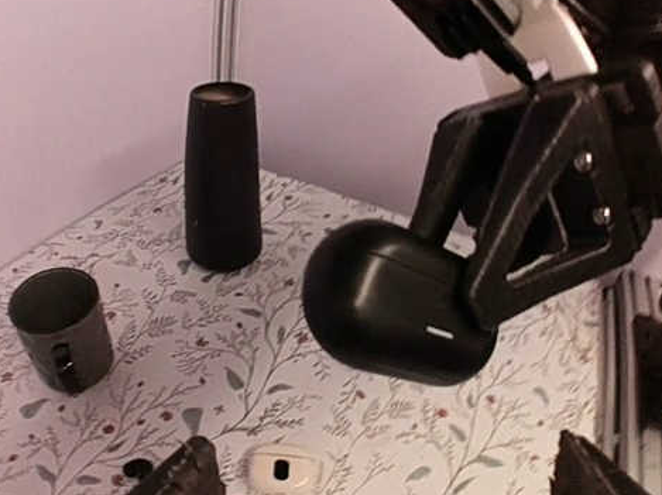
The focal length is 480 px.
If the arm must stay on the far side of the black vase from the dark mug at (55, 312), which side of the black vase should it be on, left or right? Right
If the dark mug is the target, is a rightward correction in the camera view the wrong move? Yes
Compared with the left side of the image, does the right side show less or more of the black vase? Less
Which of the black vase or the dark mug sits with a smaller gap to the image's lower border? The dark mug
If rows were numbered upward starting from the bottom edge, which of the dark mug or the black vase would be in a lower-numbered row? The dark mug
